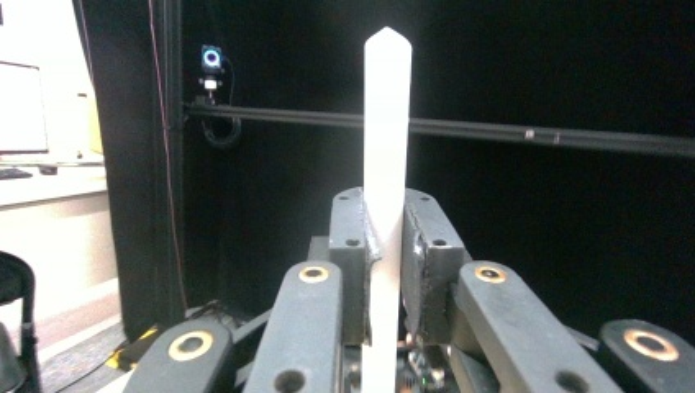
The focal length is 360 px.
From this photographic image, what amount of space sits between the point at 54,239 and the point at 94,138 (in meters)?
0.845

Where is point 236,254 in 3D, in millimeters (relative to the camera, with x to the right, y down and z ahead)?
(-521, 272, 1673)

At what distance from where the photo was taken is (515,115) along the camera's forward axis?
3.623 feet

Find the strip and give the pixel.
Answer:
(386, 123)

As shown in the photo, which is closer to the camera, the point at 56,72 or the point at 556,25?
the point at 556,25

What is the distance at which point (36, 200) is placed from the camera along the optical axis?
1302mm

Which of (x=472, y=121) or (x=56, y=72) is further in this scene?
(x=56, y=72)

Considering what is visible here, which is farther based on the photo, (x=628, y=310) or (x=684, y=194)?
(x=628, y=310)

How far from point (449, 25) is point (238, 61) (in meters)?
0.856

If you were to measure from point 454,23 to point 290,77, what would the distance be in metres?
0.628

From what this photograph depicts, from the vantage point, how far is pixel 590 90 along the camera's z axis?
3.346ft

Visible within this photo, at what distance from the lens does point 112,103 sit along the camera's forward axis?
1224mm

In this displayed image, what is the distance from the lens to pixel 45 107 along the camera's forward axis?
1.503 meters

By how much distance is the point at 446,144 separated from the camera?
1.226 metres

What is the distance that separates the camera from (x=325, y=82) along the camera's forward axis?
4.377 ft

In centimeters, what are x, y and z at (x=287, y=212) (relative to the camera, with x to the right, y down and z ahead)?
(-25.6, 6.5, 151.9)

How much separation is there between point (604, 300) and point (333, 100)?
1123 millimetres

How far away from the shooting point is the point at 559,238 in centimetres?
113.5
